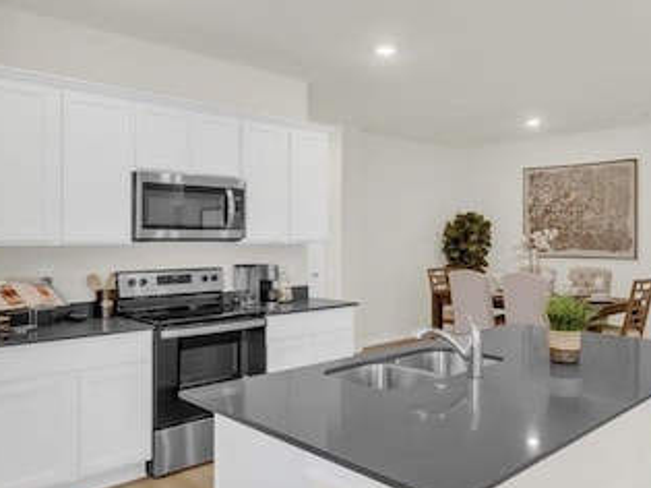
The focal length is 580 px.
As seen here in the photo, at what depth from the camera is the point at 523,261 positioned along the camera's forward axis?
738cm

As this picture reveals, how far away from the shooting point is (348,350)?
4.40 m

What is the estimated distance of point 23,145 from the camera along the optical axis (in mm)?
3281

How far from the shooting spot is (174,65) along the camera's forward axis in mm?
4118

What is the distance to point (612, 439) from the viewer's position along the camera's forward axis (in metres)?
2.35

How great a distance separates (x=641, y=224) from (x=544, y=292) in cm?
225

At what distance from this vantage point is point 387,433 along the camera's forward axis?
5.16ft

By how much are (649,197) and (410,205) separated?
2937 mm

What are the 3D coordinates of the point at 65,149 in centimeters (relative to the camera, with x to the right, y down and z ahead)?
(-145, -54, 342)

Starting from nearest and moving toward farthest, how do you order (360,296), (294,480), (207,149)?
(294,480), (207,149), (360,296)

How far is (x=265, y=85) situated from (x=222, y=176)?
0.97 metres

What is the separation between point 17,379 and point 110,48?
211cm

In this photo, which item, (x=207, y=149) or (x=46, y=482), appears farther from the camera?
(x=207, y=149)

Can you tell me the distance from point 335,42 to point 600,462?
296 centimetres

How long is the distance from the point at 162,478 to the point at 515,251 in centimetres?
542

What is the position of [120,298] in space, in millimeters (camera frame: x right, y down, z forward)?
(-1280, 345, 3830)

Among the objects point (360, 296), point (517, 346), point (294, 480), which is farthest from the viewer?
point (360, 296)

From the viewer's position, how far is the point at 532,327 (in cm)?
316

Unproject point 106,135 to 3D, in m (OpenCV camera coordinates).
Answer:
(-1.29, -0.65, 3.58)

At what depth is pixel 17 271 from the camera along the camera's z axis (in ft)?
11.7

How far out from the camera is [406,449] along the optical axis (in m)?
1.45

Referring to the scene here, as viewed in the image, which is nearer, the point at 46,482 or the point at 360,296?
the point at 46,482
